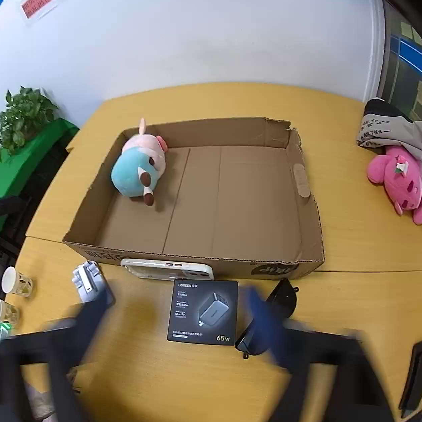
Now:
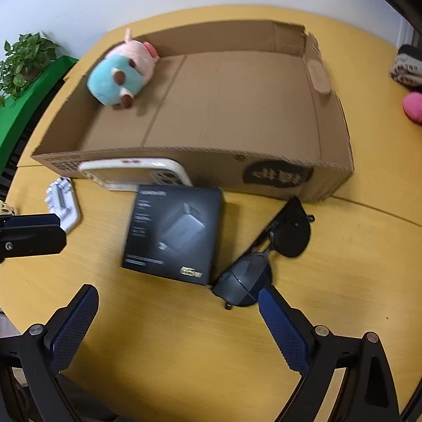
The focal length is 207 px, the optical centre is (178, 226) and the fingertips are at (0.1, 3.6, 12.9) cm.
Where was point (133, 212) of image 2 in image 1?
[174, 300]
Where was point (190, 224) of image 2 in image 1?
[218, 307]
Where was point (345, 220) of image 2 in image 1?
[321, 285]
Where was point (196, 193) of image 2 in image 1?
[220, 285]
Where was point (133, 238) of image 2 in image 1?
[175, 319]
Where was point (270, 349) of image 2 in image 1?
[276, 380]
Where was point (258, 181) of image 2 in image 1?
[262, 273]
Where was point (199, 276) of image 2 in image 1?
[228, 340]
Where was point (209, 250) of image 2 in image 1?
[233, 322]
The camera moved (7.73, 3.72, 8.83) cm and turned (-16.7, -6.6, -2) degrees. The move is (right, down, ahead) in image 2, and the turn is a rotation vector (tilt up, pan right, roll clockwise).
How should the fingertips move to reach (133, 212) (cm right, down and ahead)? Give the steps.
In image 1: (174, 300)
Lens distortion: small
With the camera's turn undone = (174, 300) rotated by (16.7, 6.6, 2) degrees = (196, 237)
Shift in x = 196 - 133 = 63 px
Pixels from centre = 196 - 178 = 18 px
Depth = (focal length * move right - pixels from centre * move ahead) / shift = (207 * 7.73 - 18 * 8.83) / 63 = (1600.11 - 158.94) / 63 = 1441.17 / 63 = 22.9 cm
Right of the camera = (x - centre x) * depth / focal length = (133 - 178) * 22.9 / 207 = -5.0 cm
Down from the camera = (y - centre y) * depth / focal length = (212 - 226) * 22.9 / 207 = -1.5 cm
From the fingertips = (right, down, depth) - fingertips = (-5.0, -1.5, 22.9) - (0.1, 3.6, 12.9) = (-5.1, -5.1, 10.0) cm
Would the fingertips close on that exact spot? no
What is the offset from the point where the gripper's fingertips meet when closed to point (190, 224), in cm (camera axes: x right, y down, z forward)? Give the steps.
In image 1: (218, 307)
Lens distortion: too large to triangulate
Estimated depth ~ 20.6 cm
Right of the camera = (x - centre x) * depth / focal length = (190 - 178) * 20.6 / 207 = 1.2 cm
Down from the camera = (y - centre y) * depth / focal length = (224 - 226) * 20.6 / 207 = -0.2 cm
From the fingertips = (right, down, depth) - fingertips = (1.2, -0.2, 20.6) - (0.1, 3.6, 12.9) = (1.1, -3.8, 7.7) cm
Would the fingertips close on that exact spot? no
